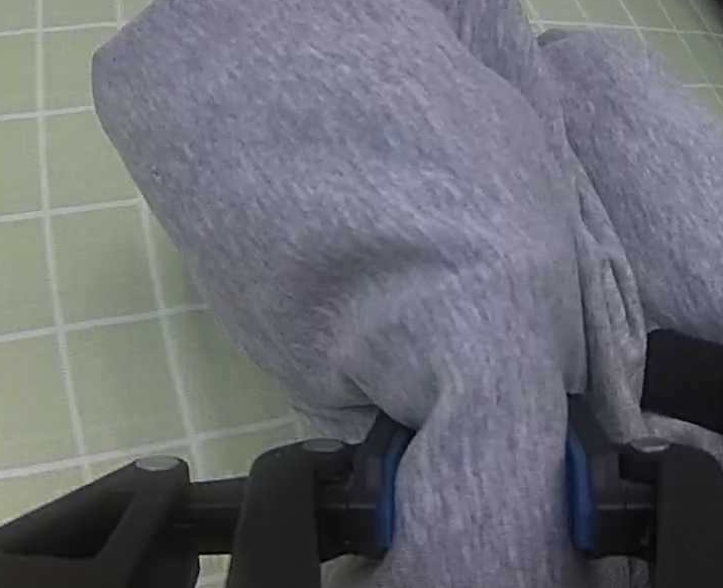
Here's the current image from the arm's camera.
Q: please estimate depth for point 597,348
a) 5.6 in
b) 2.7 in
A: a)
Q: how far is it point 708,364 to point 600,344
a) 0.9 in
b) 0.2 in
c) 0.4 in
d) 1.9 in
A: a)
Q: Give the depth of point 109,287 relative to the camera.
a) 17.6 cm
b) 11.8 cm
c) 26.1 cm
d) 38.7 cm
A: c)
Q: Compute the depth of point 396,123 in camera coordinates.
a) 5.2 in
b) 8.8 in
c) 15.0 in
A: a)
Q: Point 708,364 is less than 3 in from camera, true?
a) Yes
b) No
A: b)
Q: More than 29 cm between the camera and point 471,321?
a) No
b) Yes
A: a)
